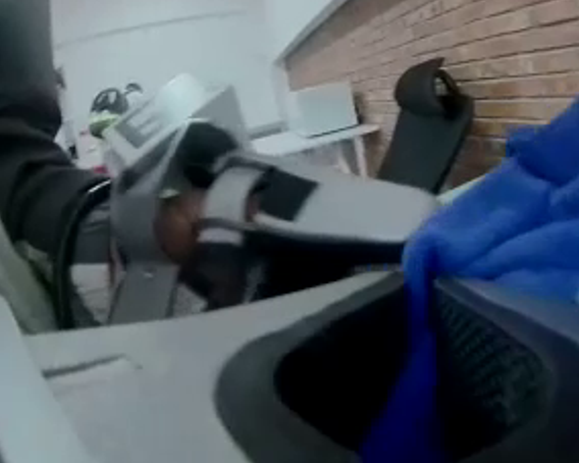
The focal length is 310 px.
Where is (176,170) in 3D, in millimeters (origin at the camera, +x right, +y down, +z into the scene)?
(-53, -25, 150)

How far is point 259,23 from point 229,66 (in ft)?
1.86

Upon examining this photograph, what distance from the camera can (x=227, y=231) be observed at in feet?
0.47

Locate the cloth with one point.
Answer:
(555, 198)

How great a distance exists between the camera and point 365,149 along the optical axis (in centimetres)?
162.5

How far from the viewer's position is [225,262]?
150 millimetres

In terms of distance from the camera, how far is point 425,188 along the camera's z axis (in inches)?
29.65

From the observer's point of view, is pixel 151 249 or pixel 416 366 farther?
pixel 151 249

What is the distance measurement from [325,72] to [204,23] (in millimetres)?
1870

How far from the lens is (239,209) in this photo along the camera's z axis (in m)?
0.14

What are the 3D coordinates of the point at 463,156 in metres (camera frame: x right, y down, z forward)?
(0.575, -0.232, 0.909)

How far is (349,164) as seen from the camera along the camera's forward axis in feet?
5.34

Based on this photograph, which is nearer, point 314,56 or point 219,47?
point 314,56

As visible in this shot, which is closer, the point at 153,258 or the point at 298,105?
the point at 153,258

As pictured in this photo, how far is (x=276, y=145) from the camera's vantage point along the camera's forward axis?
1658 millimetres

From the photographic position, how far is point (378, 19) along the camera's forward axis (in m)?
1.11

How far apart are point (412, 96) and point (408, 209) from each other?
33.67 inches

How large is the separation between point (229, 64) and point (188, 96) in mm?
3457
